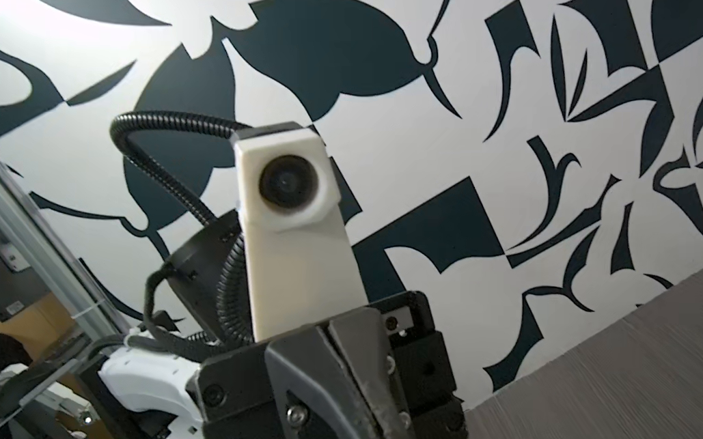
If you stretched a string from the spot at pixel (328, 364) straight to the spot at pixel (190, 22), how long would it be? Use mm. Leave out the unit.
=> 592
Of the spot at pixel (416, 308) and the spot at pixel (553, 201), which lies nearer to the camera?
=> spot at pixel (416, 308)
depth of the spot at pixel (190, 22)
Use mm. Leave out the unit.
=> 644
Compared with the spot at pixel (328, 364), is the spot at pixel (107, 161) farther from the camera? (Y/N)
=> Y
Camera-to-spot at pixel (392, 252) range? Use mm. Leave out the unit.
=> 703
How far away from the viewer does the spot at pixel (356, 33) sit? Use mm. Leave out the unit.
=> 639
